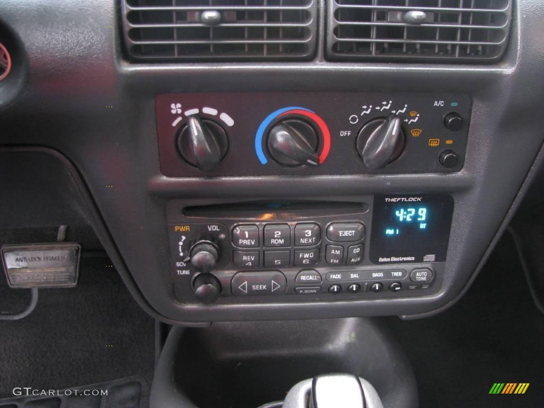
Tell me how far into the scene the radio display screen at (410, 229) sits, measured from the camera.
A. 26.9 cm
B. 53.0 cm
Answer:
B.
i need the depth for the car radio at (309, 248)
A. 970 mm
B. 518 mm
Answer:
B.
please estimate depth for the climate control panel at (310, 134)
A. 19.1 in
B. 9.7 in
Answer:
A.
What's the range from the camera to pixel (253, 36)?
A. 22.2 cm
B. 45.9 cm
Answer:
B.
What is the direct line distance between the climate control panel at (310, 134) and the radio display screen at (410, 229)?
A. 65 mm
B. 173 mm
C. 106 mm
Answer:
C.
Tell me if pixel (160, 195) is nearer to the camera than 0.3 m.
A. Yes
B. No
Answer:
B.
